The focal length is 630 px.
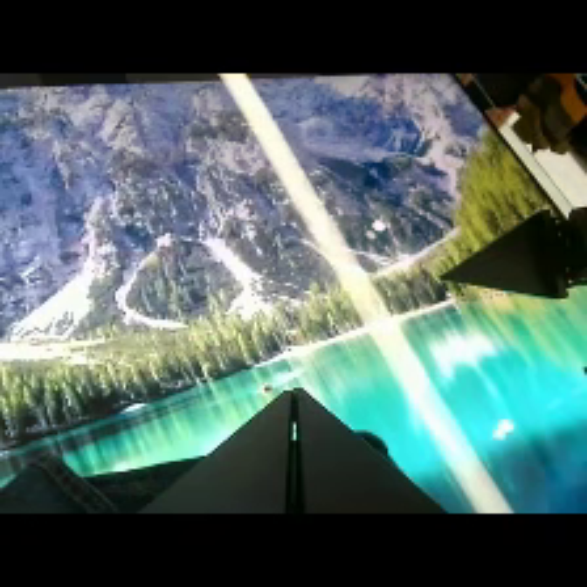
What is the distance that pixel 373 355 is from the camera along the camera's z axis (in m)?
0.730

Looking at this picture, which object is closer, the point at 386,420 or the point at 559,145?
the point at 386,420

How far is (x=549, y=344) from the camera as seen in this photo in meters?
0.837

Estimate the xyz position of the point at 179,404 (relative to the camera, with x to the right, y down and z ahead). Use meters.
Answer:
(-0.093, 0.099, 0.616)

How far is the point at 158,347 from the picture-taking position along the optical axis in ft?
2.102

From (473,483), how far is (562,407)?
18.8cm

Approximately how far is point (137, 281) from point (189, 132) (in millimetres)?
250

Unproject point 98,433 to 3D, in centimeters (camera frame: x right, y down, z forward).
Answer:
(-16.1, 11.9, 57.4)

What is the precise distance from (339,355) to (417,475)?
154 mm

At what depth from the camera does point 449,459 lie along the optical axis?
2.261 feet

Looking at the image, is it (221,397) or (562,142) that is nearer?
(221,397)

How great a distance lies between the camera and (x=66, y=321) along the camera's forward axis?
2.040ft

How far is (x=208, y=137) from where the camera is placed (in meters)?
0.825

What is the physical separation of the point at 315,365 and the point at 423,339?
157 millimetres

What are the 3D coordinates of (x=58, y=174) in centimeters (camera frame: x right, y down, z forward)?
(-24.4, -14.7, 71.2)

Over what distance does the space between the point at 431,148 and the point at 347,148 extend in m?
0.157

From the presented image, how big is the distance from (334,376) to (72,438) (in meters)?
0.284

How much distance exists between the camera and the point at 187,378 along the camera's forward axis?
2.077 feet

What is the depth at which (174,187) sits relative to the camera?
0.760 metres

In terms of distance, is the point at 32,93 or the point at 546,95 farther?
the point at 546,95

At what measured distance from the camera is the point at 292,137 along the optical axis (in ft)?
2.893
